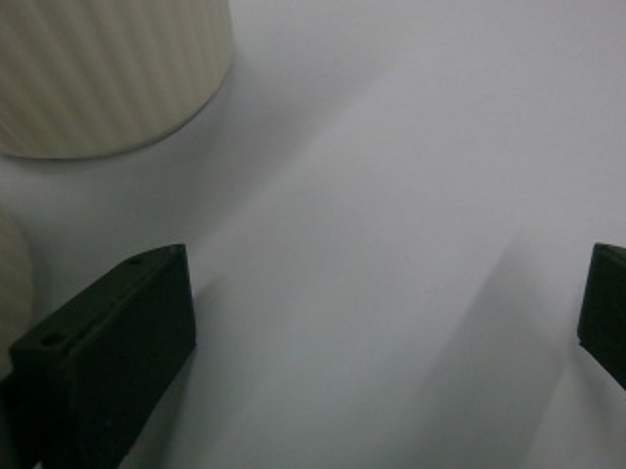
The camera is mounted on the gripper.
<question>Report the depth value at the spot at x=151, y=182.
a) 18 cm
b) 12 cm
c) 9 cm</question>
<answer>b</answer>
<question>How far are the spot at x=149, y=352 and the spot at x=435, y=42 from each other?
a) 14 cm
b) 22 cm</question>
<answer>a</answer>
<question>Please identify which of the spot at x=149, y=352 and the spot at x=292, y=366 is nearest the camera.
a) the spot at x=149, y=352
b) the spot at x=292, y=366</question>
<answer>a</answer>
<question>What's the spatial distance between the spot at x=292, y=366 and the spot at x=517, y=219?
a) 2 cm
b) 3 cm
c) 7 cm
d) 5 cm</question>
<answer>c</answer>
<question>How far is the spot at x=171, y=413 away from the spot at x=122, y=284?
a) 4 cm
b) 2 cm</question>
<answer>a</answer>
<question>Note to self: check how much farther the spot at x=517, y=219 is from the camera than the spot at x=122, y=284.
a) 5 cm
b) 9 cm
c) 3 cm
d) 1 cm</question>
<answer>a</answer>
